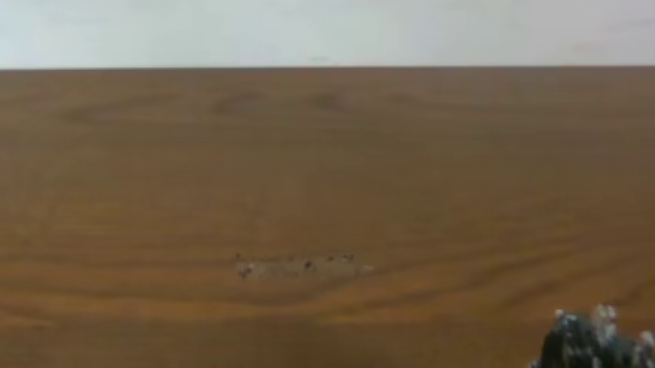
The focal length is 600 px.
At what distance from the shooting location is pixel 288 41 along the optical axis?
0.598m

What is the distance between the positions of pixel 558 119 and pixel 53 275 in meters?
0.442

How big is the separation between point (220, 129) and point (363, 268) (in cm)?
19.8

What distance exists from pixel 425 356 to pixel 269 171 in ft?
0.623

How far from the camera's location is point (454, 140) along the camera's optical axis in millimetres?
513

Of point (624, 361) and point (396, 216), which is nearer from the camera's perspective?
point (624, 361)

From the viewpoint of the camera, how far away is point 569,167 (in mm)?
491

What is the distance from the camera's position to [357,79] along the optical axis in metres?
0.605

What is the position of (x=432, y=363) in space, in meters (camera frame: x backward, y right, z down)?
(-0.314, 0.051, 0.090)

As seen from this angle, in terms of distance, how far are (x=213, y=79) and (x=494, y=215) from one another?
0.301 m

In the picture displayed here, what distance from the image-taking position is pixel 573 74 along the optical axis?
2.145ft

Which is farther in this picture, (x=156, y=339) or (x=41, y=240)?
(x=41, y=240)

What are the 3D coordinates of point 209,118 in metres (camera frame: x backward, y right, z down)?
(-0.515, -0.105, -0.058)

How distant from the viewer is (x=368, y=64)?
627 millimetres

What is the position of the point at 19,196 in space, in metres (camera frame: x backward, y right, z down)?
(-0.395, -0.219, 0.010)

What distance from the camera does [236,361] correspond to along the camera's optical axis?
0.300m

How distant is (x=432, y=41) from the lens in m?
0.625

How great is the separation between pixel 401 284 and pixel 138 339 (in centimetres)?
15.4

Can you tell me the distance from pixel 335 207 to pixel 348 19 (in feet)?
0.830

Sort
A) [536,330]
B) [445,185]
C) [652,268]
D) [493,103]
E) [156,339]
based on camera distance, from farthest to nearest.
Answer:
[493,103] → [445,185] → [652,268] → [536,330] → [156,339]

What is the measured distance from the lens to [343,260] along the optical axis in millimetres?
374

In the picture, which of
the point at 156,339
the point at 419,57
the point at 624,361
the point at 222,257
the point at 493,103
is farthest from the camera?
the point at 419,57
